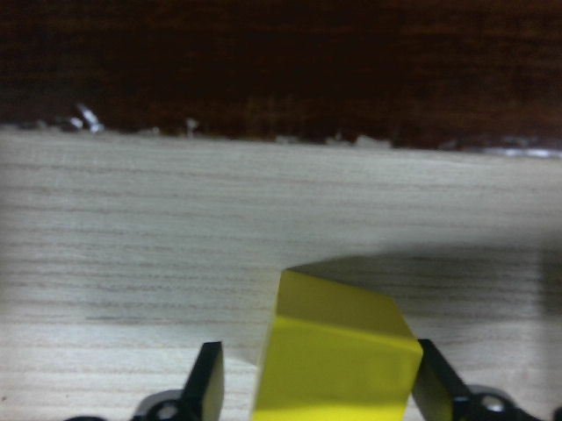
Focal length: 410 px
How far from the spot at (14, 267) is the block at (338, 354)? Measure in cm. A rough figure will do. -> 13 cm
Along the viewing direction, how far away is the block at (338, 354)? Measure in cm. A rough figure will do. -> 13 cm
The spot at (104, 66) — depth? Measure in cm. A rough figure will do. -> 9 cm
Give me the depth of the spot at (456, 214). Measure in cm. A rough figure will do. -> 16 cm
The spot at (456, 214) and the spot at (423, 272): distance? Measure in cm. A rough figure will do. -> 3 cm
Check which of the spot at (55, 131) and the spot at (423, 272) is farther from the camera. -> The spot at (423, 272)
